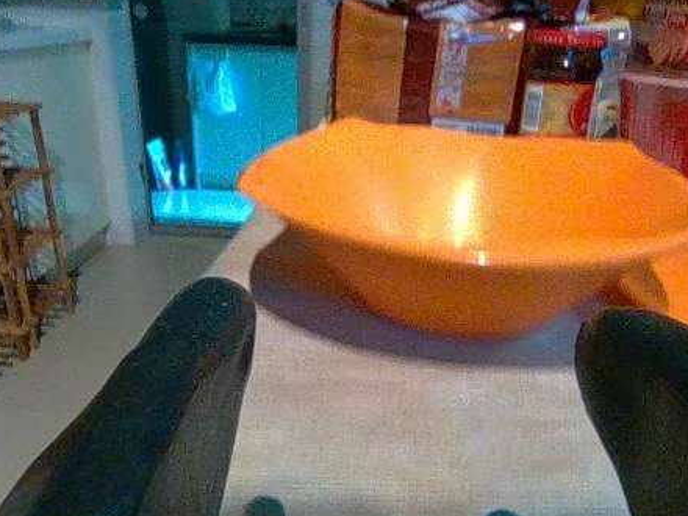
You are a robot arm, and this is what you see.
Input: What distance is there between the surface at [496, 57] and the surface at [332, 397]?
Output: Approximately 0.422 m
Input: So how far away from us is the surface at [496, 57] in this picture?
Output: Approximately 0.548 m
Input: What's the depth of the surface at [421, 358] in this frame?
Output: Approximately 0.238 m
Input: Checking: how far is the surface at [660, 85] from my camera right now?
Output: Approximately 0.423 m
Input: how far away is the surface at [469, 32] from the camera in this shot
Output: Approximately 0.545 m
